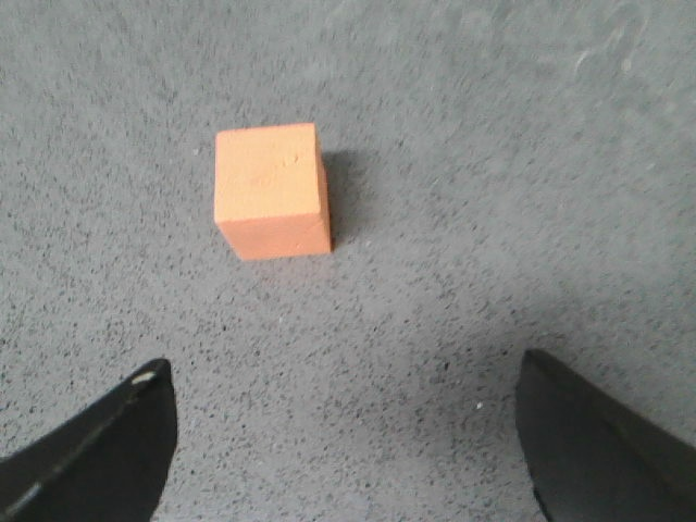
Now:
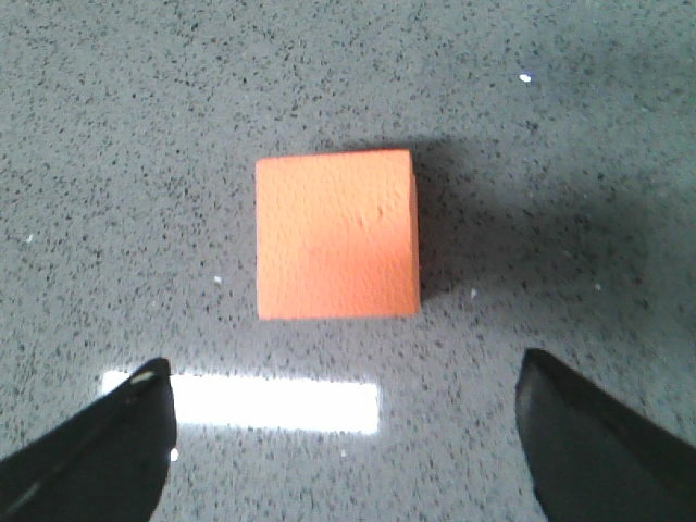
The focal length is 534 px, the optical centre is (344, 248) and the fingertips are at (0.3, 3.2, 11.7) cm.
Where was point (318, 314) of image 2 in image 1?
[255, 216]
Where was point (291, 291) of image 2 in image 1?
[238, 204]
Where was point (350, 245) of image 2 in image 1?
[277, 176]
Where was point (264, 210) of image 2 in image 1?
[221, 158]
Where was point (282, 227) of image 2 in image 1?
[232, 168]
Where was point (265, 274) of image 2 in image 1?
[221, 195]
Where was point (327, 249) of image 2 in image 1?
[262, 179]
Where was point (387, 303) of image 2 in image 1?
[301, 208]
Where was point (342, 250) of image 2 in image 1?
[271, 180]
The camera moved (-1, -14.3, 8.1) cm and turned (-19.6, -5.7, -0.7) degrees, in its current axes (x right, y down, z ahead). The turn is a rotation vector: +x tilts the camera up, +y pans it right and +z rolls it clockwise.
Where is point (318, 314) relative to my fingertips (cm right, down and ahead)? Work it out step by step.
Same point in image 1: (255, 216)
Lens distortion: small
With the camera's turn undone = (255, 216) rotated by (19.6, 5.7, 0.7) degrees = (306, 22)
Disparity in y = 22 - 314 = -292 px
Pixels from centre = 22 - 248 = -226 px
Depth = (focal length * move down - pixels from centre * move ahead) / disparity = (534 * (-14.3) - (-226) * 8.1) / (-292) = (-7636.2 - (-1830.6)) / (-292) = -5805.6 / (-292) = 19.9 cm
Right of the camera = (x - centre x) * depth / focal length = (318 - 344) * 19.9 / 534 = -1.0 cm
Down from the camera = (y - centre y) * depth / focal length = (314 - 248) * 19.9 / 534 = 2.5 cm
Offset = (right, down, depth) - fingertips = (-1.0, 2.5, 19.9) - (0.3, 3.2, 11.7) = (-1.3, -0.7, 8.2) cm
Is that point where the fingertips would close? no
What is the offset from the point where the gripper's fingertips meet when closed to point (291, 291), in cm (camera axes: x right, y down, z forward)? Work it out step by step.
Same point in image 1: (238, 204)
Lens distortion: small
With the camera's turn undone = (238, 204) rotated by (19.6, 5.7, 0.7) degrees = (287, 8)
Disparity in y = 8 - 291 = -283 px
Pixels from centre = 8 - 248 = -240 px
Depth = (focal length * move down - pixels from centre * move ahead) / disparity = (534 * (-14.3) - (-240) * 8.1) / (-283) = (-7636.2 - (-1944)) / (-283) = -5692.2 / (-283) = 20.1 cm
Right of the camera = (x - centre x) * depth / focal length = (291 - 344) * 20.1 / 534 = -2.0 cm
Down from the camera = (y - centre y) * depth / focal length = (291 - 248) * 20.1 / 534 = 1.6 cm
Offset = (right, down, depth) - fingertips = (-2.0, 1.6, 20.1) - (0.3, 3.2, 11.7) = (-2.3, -1.6, 8.4) cm
Is that point where the fingertips would close? no
